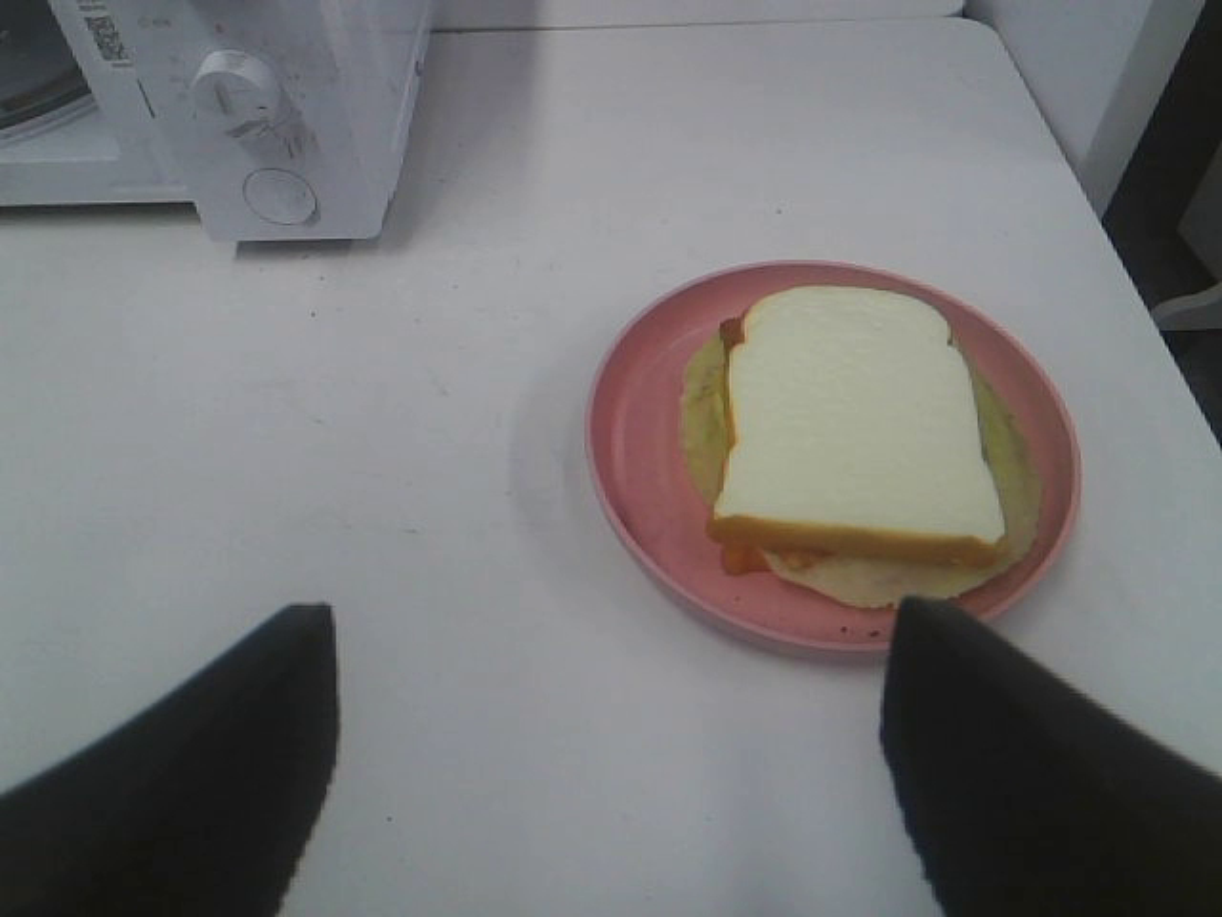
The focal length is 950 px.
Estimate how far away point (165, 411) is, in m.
0.465
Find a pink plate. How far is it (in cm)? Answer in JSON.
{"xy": [655, 511], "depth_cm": 41.2}
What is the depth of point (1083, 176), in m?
0.581
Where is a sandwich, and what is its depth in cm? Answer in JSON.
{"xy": [863, 472], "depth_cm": 37.0}
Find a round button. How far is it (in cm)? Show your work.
Pixel: (277, 195)
Edges: (245, 196), (314, 196)
Size in pixels = 314 - 245 = 69 px
Real size ≈ 3.5 cm
Distance from the camera = focal length * real size / size in pixels = 950 * 3.5 / 69 = 48.2 cm
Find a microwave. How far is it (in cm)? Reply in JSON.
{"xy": [260, 113], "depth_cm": 44.1}
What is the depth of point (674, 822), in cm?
33.4
